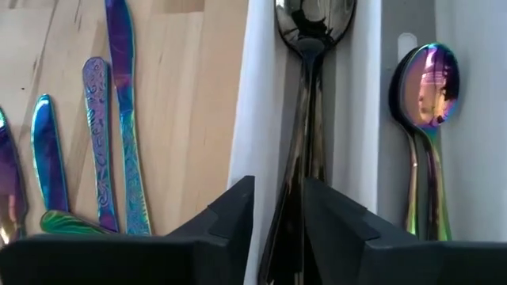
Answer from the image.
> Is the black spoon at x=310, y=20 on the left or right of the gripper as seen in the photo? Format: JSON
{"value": "right"}
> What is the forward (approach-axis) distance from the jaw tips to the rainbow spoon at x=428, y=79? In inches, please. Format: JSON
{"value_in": 1.7}
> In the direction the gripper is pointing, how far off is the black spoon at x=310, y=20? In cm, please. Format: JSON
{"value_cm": 6.6}
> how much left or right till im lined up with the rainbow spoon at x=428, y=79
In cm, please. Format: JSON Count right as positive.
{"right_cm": 8.2}
